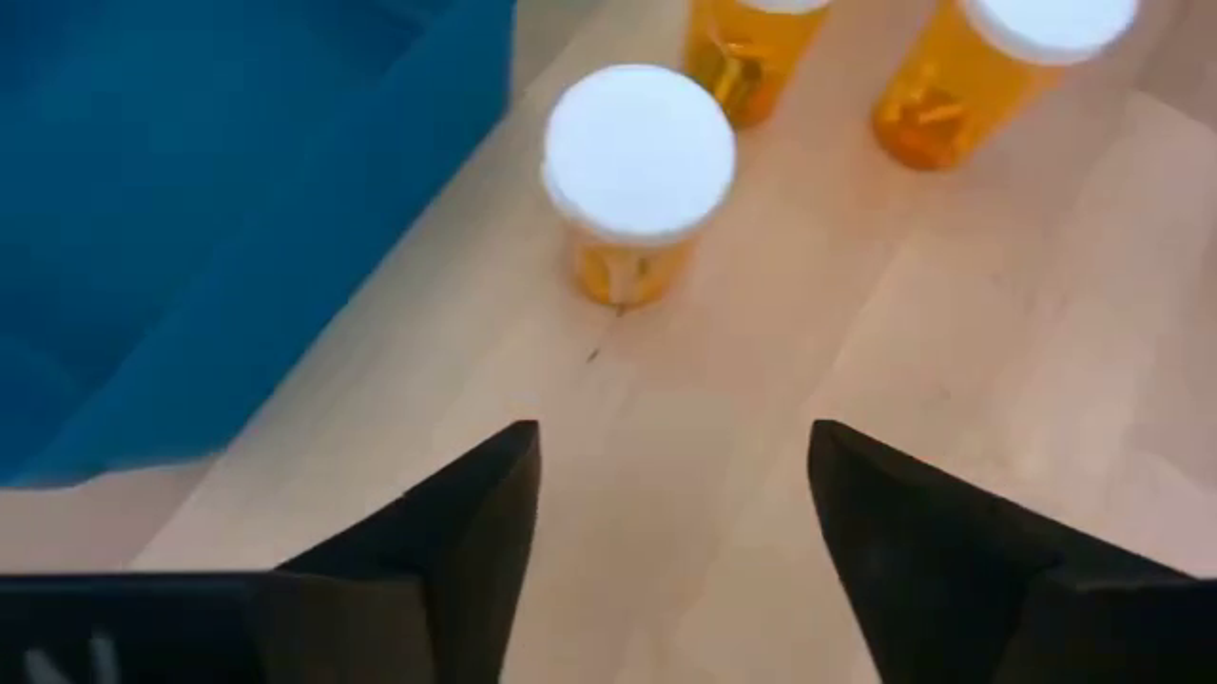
If the white cap at (639, 139) were knocked directly away from the orange medicine bottle at (995, 50), would it slide toward the left or right edge of the picture?
Options: right | left
left
If the orange medicine bottle at (995, 50) slid sideways at a constant speed, which way, right or left, would get it out of the photo sooner?
Options: left | right
right
Which way should the blue bin at (238, 133) be pushed to move it toward the middle of the photo, right or left?
Options: right | left
right
Poking the blue bin at (238, 133) so it moves away from the image's vertical centre line: right or left side?
Options: right | left
right
